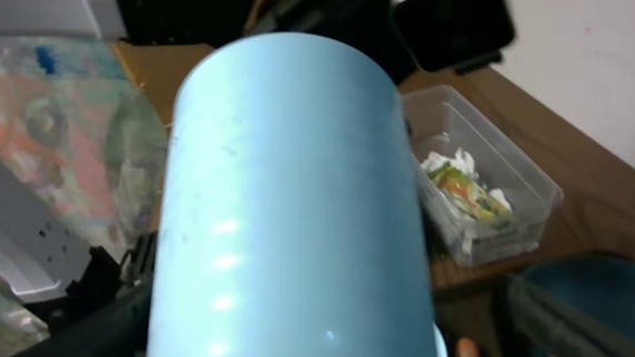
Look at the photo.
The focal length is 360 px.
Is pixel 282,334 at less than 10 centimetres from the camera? Yes.
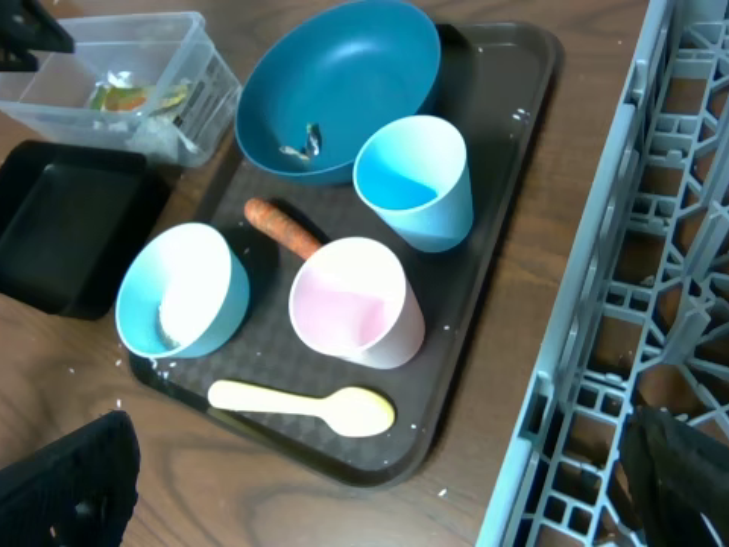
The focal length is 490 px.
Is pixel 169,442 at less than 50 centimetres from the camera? Yes.
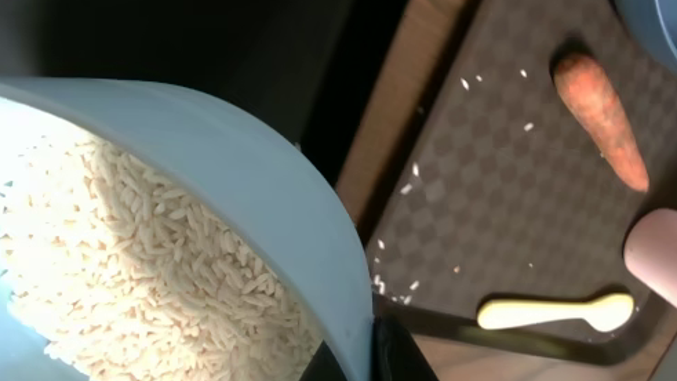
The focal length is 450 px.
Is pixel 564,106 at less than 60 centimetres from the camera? Yes.
